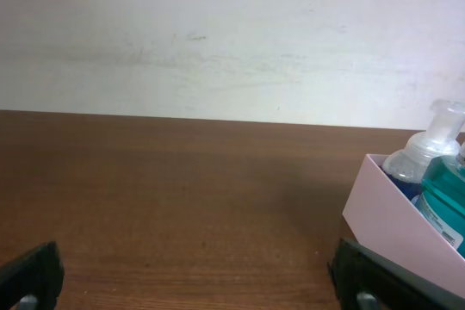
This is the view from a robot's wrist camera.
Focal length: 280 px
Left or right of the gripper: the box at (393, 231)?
right
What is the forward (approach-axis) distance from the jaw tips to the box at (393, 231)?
around 139 millimeters
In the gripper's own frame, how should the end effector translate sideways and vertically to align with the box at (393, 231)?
188 millimeters right; 112 millimeters down
